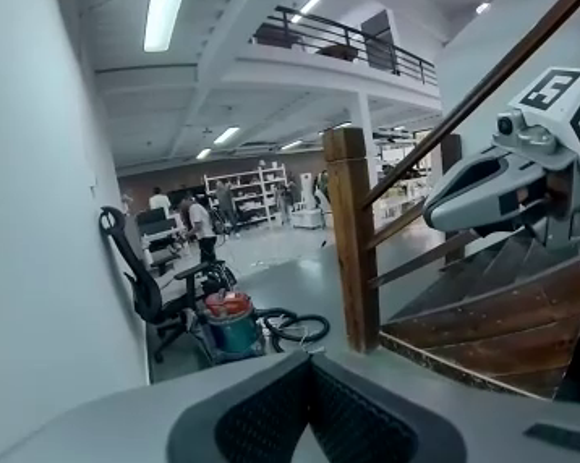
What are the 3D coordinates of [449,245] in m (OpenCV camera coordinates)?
(0.629, 0.052, 0.850)

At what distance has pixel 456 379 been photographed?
3.271ft

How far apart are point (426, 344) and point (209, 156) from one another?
5.854m

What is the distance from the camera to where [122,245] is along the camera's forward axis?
1.369 m

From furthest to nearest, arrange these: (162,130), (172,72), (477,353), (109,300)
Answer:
1. (162,130)
2. (172,72)
3. (109,300)
4. (477,353)

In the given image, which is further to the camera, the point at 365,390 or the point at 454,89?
the point at 454,89

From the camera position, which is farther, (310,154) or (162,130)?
(310,154)

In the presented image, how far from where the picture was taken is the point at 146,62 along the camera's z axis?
212.3cm

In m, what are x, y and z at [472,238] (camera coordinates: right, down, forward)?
(0.668, 0.024, 0.762)

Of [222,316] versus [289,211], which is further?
[289,211]

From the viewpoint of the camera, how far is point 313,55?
121.89 inches

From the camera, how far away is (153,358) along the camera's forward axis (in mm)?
1637

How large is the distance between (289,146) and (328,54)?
2.200 meters

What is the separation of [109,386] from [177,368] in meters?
0.946

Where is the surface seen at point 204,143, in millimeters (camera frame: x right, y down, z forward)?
(-1897, -1961, 5161)

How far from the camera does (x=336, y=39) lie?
3566 millimetres

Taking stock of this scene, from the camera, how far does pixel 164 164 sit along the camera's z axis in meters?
5.476

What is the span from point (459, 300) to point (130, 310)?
212.6 centimetres

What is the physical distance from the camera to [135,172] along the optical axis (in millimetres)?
5253

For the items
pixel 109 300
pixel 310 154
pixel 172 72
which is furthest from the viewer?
pixel 310 154

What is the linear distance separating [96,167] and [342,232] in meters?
1.929

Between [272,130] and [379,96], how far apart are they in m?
2.221

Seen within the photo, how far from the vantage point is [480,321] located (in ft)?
2.811
